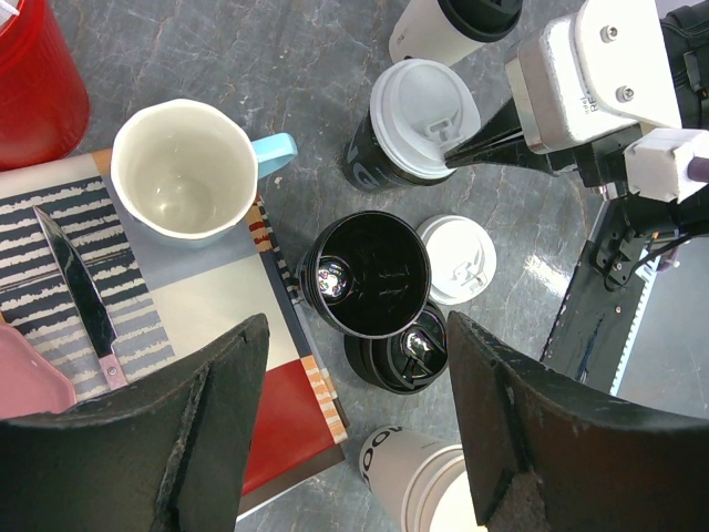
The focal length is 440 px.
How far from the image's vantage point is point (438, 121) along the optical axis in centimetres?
32.3

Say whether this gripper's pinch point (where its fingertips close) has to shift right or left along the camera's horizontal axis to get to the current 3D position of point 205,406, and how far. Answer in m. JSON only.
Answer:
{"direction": "left", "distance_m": 0.031}

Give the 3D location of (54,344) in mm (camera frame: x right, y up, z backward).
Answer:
(-224, -56, -314)

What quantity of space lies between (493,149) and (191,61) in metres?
0.272

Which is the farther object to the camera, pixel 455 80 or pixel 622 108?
pixel 455 80

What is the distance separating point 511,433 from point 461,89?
0.994 feet

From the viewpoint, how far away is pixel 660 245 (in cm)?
58.6

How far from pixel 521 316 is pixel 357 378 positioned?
0.209 meters

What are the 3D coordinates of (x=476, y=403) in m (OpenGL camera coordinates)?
(0.029, -0.034, -0.107)

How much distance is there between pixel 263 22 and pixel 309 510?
444mm

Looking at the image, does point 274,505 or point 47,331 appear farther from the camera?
point 274,505

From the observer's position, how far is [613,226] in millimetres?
548

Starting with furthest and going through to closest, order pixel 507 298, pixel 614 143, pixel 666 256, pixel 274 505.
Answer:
pixel 666 256 > pixel 507 298 > pixel 274 505 > pixel 614 143

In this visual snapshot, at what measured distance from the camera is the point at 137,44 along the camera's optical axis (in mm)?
354

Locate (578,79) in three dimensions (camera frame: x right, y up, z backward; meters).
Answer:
(0.072, 0.062, -0.141)

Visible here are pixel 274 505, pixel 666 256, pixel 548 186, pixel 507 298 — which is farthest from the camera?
pixel 666 256

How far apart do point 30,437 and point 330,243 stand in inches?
12.64

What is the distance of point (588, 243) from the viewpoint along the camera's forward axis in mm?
542

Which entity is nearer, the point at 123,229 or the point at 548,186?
the point at 123,229

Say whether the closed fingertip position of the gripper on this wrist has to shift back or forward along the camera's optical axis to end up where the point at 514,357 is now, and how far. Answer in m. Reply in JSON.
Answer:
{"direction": "back", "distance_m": 0.049}

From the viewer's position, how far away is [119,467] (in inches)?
2.37

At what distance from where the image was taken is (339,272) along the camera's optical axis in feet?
1.269

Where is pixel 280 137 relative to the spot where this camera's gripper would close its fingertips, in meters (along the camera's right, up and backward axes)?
(-0.052, 0.105, -0.142)

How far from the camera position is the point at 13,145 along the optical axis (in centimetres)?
27.5

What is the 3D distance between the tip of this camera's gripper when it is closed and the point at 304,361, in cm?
24.3

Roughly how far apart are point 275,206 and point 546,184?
333 millimetres

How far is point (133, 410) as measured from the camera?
0.235ft
